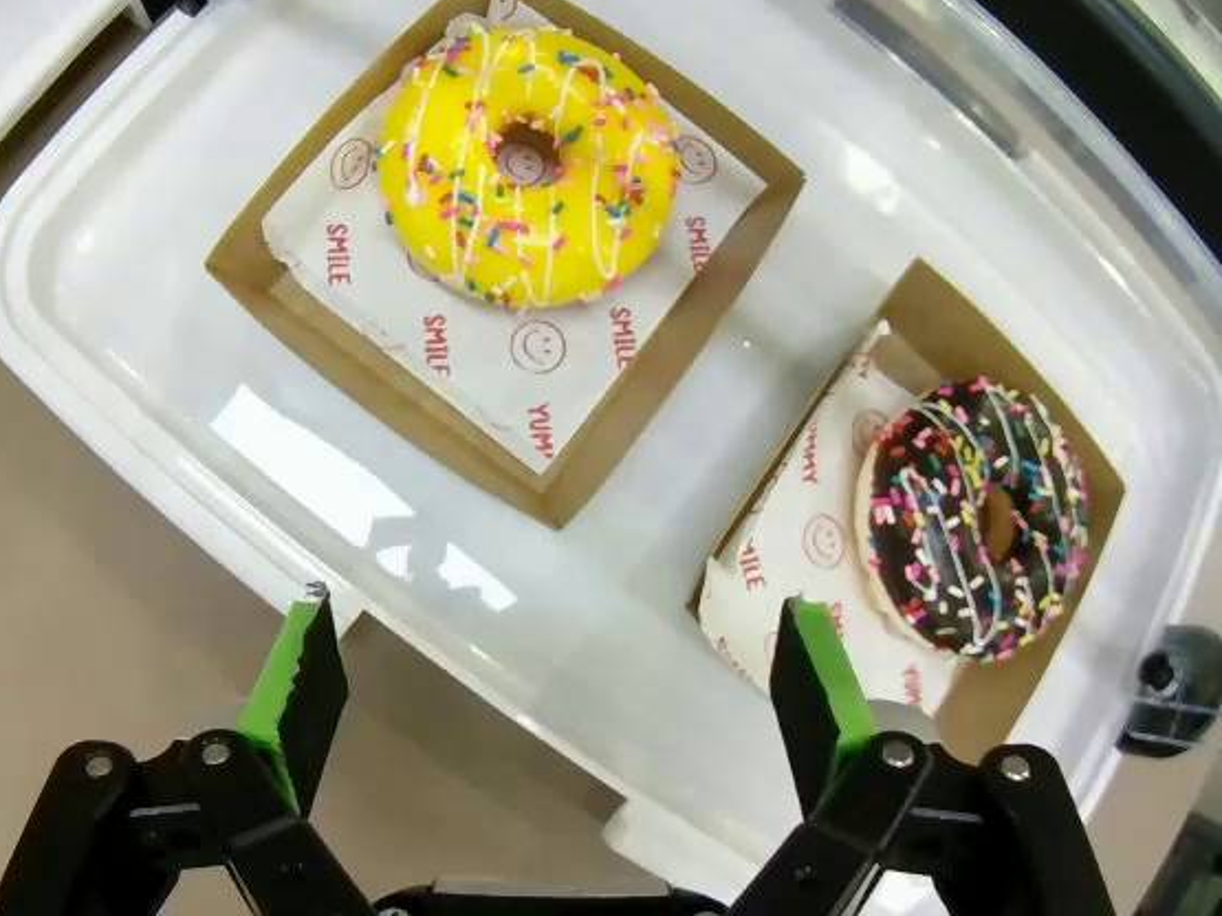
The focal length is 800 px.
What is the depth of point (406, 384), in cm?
24.6
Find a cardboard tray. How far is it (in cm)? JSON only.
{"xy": [245, 267], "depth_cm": 22.8}
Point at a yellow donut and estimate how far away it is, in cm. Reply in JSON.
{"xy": [558, 243], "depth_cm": 22.7}
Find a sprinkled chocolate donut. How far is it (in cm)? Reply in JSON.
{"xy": [969, 492], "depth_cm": 22.4}
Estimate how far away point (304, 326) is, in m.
0.24
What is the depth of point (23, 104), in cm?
23.2
